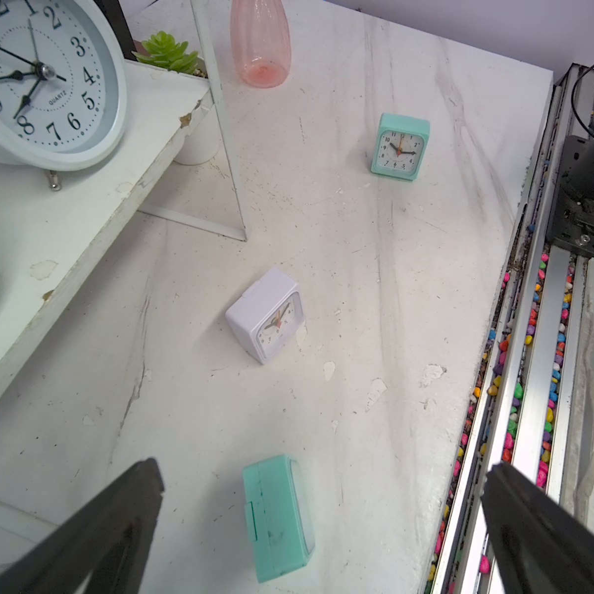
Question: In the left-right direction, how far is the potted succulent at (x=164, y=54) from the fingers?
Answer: 17 centimeters left

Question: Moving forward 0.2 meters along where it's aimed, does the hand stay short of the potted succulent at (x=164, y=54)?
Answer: yes

